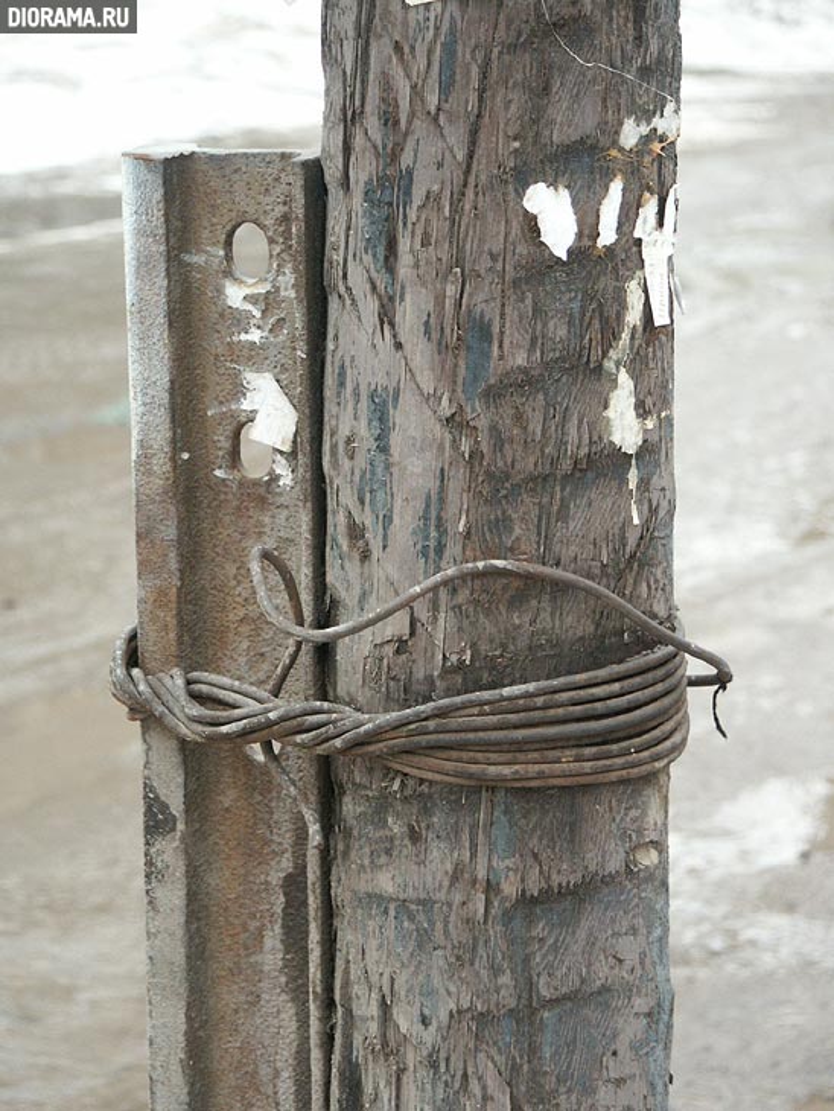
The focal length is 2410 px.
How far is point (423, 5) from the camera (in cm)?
124.7
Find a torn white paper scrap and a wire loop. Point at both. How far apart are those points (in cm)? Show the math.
Torn white paper scrap: at (658, 253), depth: about 130.1 cm
Wire loop: at (454, 725), depth: about 129.2 cm
Gap in the image plane: about 27.7 cm
Depth gap = 130.1 - 129.2 = 0.9 cm
Total distance = sqrt(gap in the image plane^2 + depth gap^2) = sqrt(27.7^2 + 0.9^2) = 27.7 cm
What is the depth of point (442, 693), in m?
1.316
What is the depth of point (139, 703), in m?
1.432
